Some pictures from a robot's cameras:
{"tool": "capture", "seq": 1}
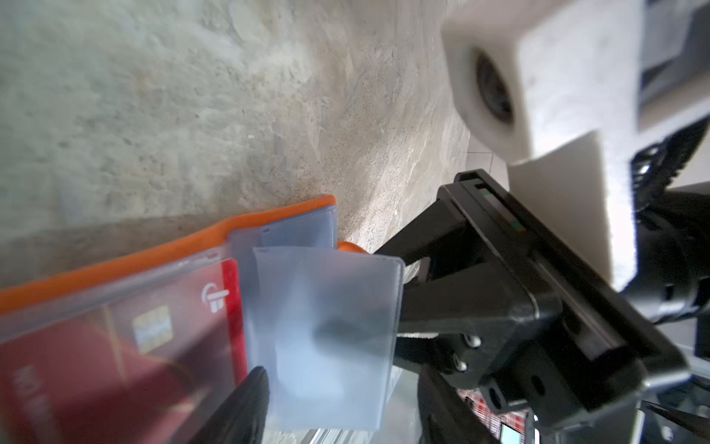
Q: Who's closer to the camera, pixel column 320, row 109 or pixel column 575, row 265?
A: Pixel column 575, row 265 sits closer.
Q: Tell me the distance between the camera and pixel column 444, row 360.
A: I'd estimate 11.5 cm.
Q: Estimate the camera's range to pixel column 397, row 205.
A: It's 25.4 cm away.
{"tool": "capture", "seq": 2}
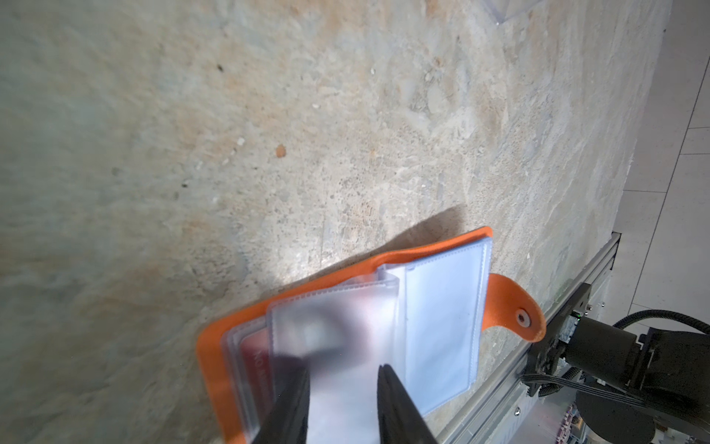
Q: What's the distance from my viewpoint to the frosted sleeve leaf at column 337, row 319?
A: 9.9 cm, roughly.
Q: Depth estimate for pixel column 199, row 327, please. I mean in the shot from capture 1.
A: It's about 8.0 cm away.
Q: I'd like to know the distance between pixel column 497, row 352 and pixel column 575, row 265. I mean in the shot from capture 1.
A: Looks like 3.9 cm.
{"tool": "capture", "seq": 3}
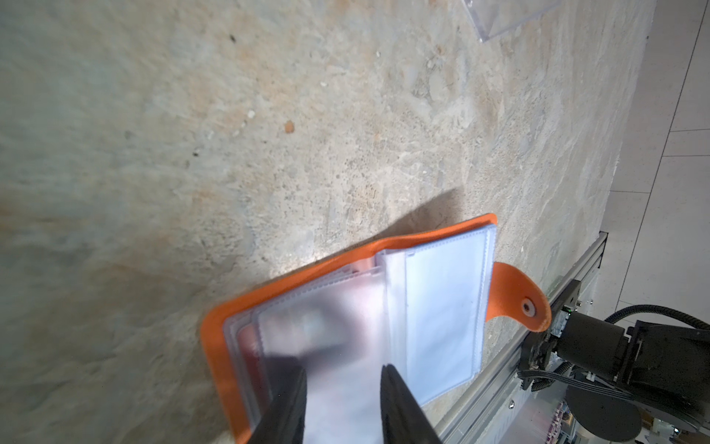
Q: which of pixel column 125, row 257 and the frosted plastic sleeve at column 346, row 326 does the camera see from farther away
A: It would be the frosted plastic sleeve at column 346, row 326.
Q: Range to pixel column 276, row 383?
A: 9.3 cm, roughly.
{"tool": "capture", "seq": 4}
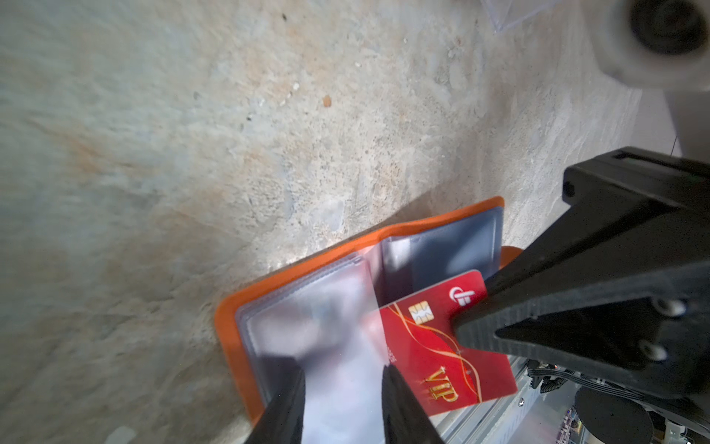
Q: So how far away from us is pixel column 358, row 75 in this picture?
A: It's 9.4 cm away.
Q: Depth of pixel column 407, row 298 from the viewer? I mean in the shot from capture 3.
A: Somewhere near 11.8 cm.
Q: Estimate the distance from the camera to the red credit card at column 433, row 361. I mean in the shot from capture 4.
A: Its depth is about 11.9 cm.
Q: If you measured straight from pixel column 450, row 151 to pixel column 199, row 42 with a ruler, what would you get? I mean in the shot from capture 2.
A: It comes to 11.7 cm.
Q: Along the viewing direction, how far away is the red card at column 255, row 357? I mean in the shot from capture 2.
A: Approximately 8.6 cm.
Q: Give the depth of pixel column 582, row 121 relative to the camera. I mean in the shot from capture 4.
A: Somewhere near 25.9 cm.
